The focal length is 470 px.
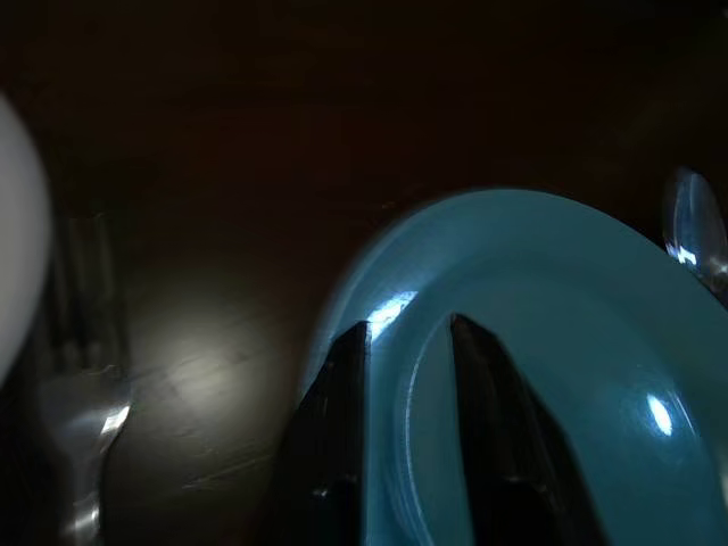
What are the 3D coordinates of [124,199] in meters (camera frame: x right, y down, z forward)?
(-0.088, -0.025, 0.162)

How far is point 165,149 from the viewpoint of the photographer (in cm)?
17.6

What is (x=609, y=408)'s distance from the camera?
18.1 centimetres

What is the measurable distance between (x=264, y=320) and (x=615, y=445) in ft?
0.464

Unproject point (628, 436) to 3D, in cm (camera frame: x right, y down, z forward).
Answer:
(10.1, 6.5, 17.8)

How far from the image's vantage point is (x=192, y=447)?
13.5cm

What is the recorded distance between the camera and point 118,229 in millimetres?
156

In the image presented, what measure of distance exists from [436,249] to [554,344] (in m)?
0.064

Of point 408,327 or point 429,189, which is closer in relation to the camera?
point 408,327

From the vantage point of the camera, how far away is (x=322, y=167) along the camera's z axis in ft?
0.647

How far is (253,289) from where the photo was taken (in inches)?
6.40

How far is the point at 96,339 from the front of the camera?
0.137 metres

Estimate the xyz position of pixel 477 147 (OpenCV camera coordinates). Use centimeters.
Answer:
(5.5, -6.4, 23.8)

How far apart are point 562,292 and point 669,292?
6.8cm

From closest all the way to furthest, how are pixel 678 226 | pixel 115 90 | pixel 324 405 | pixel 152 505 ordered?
pixel 324 405
pixel 152 505
pixel 115 90
pixel 678 226

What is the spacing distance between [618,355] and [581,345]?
0.017m

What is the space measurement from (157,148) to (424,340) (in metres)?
0.125

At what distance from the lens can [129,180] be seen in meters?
0.166

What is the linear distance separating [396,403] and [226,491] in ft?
0.189

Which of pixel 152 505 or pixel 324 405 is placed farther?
pixel 152 505

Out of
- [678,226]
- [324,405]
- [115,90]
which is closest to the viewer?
[324,405]

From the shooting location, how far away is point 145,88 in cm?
18.5
